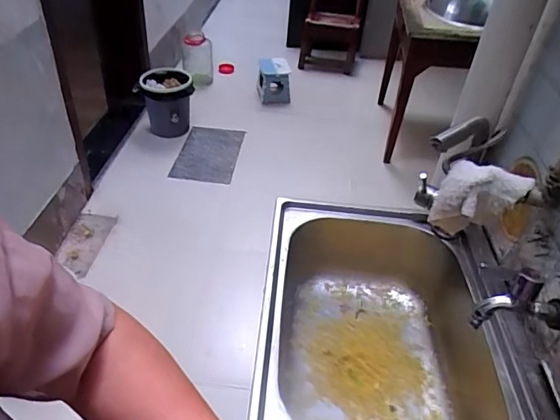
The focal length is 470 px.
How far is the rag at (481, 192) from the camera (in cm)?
67.6
